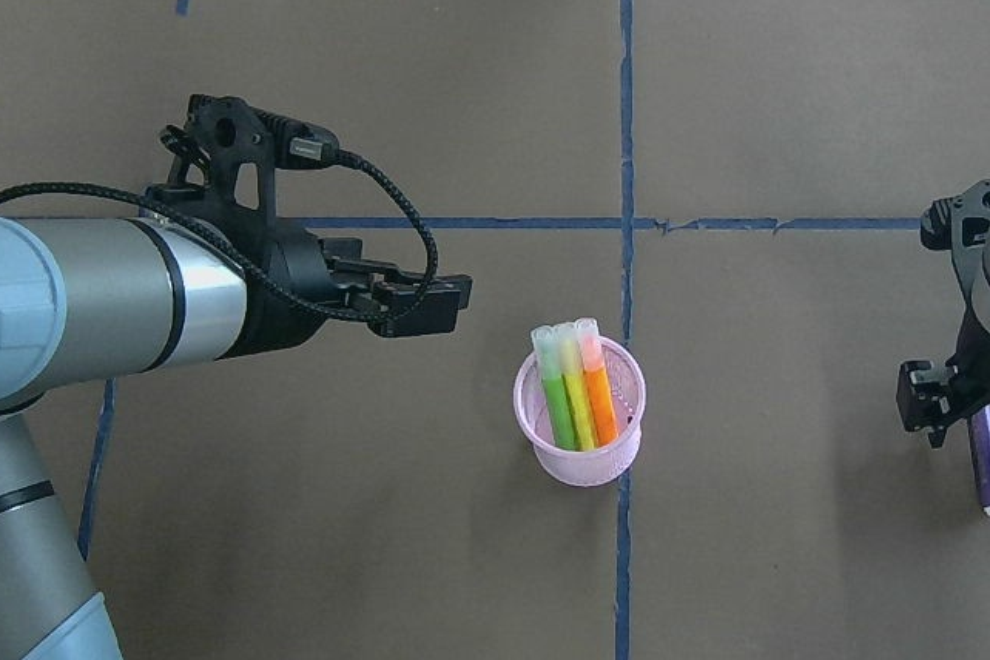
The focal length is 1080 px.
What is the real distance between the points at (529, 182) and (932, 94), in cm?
35.9
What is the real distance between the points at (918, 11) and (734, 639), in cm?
58.1
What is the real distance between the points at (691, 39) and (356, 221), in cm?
33.6
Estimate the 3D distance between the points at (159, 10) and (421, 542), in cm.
55.3
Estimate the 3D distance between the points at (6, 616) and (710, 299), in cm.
53.8
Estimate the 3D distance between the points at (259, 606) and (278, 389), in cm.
16.8
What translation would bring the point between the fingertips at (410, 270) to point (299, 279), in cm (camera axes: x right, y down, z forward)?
-2.7, 1.6, -14.2
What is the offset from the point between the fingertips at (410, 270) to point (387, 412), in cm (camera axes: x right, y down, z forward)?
-4.5, 10.1, 12.2
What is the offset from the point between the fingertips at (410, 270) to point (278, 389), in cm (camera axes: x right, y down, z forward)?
-13.4, 8.3, 13.4
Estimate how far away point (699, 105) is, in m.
0.940
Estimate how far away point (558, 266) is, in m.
0.886
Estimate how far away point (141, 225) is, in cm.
50.9
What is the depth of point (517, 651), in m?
0.776
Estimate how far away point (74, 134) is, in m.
0.928
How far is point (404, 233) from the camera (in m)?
0.881
